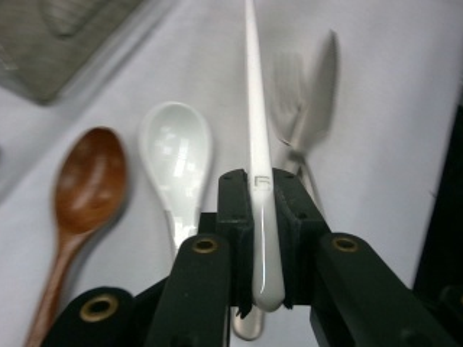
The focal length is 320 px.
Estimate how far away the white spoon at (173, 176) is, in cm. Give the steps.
Actual size ≈ 3.7 cm
Edges: (152, 184), (210, 163)
Size in pixels = √((210 - 152)² + (184 - 163)²) = 62 px
Depth = focal length · actual size / size in pixels = 320 · 3.7 / 62 = 19.1 cm
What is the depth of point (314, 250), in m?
0.075
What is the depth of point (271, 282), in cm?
7.7
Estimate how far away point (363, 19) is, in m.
0.273
